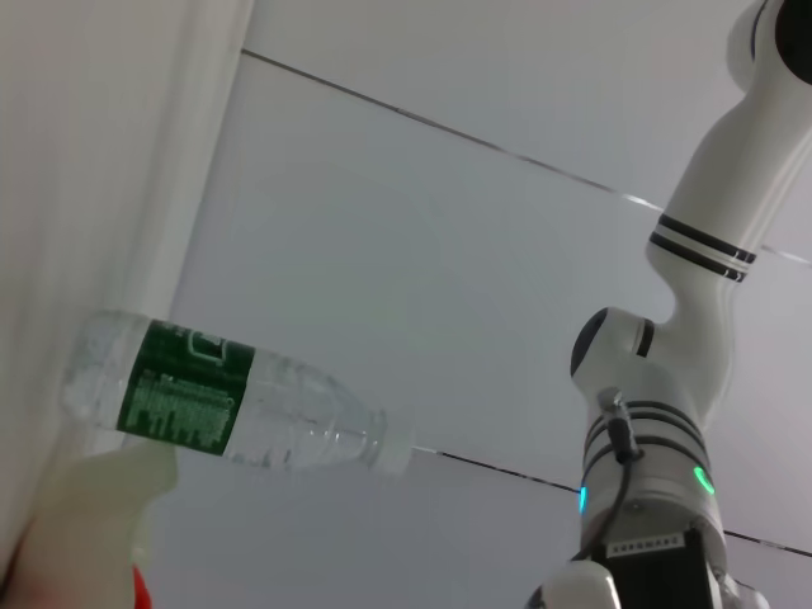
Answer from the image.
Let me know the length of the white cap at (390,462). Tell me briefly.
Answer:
It's about 3.3 centimetres long.
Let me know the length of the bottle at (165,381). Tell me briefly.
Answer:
It's about 17.4 centimetres long.
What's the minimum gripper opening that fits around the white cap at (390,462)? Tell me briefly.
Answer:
Close to 1.8 centimetres.
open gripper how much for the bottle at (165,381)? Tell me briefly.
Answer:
5.6 centimetres, roughly.
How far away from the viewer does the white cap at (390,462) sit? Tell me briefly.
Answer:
Looks like 41.3 centimetres.
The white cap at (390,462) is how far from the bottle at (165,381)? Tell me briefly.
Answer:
About 12.4 centimetres.
